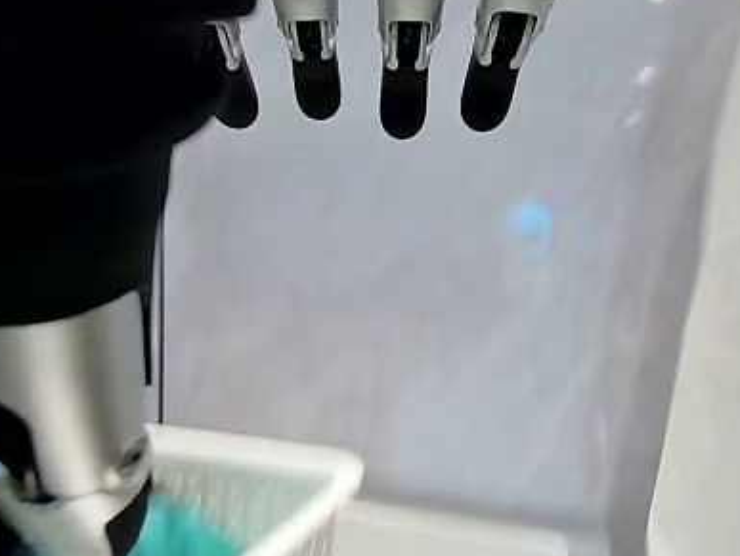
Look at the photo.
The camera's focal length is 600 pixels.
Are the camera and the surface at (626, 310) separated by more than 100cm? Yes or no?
no
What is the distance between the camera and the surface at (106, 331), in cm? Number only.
9.1
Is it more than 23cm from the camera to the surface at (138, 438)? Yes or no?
no
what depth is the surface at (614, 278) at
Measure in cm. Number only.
54.3
